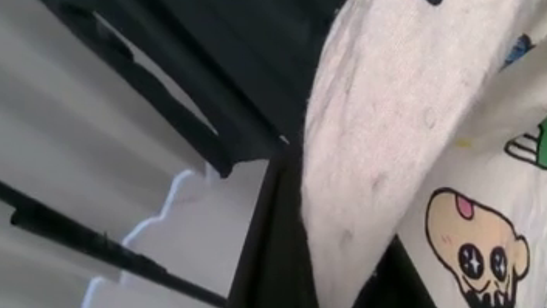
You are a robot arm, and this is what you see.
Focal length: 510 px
(1) Find the distance between the surface at (168, 251) and the camera. Round it. Reply in plain English.
Solution: Approximately 149 centimeters.
(2) the surface at (183, 81) vs the surface at (41, 164), which is further away
Reply in plain English.
Solution: The surface at (41, 164).
(3) camera to the surface at (197, 53) distance pls
Round it. Reply in plain English.
Solution: Approximately 75 centimeters.
(4) Along the viewing direction, how far away is the surface at (217, 124)? Round it. Reply in plain English.
Solution: Looks like 90 centimeters.
(5) What's the distance from my viewpoint to the surface at (20, 0)? Round it. Reply in plain English.
Solution: I'd say 111 centimeters.
